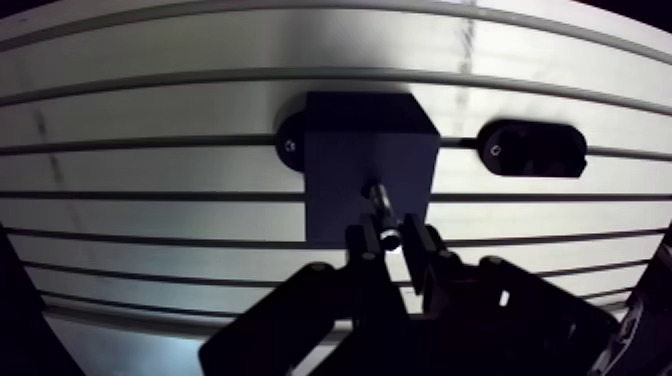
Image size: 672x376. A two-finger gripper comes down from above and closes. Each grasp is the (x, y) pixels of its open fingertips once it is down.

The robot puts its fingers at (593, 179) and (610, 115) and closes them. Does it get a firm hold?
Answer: No

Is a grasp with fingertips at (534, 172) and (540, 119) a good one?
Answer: Yes

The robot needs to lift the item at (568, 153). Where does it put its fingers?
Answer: [[528, 109], [529, 183]]

